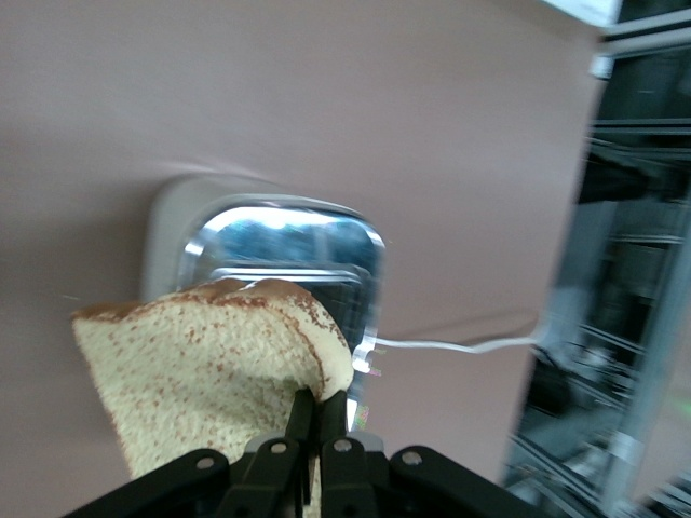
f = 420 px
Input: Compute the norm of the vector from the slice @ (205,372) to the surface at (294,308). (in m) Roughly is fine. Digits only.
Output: 0.05
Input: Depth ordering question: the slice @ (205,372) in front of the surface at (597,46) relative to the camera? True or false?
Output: true
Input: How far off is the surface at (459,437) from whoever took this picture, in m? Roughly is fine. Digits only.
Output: 0.74
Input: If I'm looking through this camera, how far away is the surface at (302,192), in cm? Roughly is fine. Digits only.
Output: 47
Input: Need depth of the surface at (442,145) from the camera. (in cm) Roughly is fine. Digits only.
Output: 55
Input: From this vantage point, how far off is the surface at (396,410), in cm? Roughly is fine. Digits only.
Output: 64
